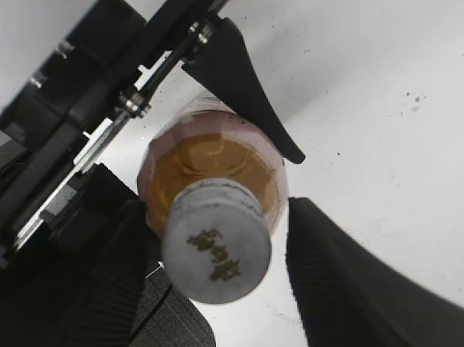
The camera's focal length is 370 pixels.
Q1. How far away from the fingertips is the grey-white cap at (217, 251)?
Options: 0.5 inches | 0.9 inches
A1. 0.9 inches

